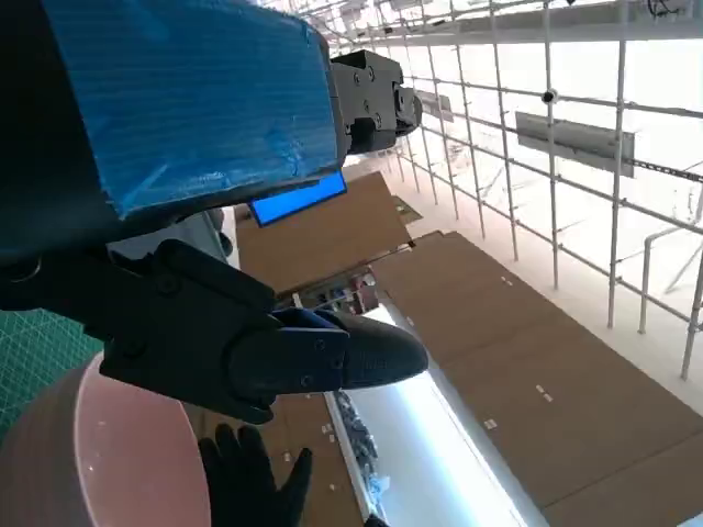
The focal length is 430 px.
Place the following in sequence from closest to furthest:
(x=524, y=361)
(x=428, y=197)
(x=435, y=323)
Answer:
(x=524, y=361), (x=435, y=323), (x=428, y=197)

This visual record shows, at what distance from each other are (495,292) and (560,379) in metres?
0.890

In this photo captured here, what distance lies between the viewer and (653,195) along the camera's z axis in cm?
291.1

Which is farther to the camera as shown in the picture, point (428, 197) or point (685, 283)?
point (428, 197)

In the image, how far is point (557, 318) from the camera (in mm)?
2929

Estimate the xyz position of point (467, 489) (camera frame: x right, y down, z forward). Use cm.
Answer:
(66.2, 126.3, 242.0)

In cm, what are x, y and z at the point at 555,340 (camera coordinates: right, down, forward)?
(132.8, 48.5, 277.7)

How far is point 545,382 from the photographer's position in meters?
2.543

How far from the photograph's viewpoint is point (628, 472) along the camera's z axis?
6.688ft

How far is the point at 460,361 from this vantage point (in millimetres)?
2834

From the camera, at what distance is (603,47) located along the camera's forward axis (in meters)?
2.742

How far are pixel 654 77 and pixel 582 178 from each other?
3.180 feet

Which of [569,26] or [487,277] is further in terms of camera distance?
[487,277]

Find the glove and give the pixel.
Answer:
(246, 477)

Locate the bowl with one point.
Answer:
[98, 460]

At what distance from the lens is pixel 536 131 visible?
3.590 meters

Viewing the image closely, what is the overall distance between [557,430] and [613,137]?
2.034m

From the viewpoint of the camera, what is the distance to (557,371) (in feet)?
8.491

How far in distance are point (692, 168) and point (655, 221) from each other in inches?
19.12
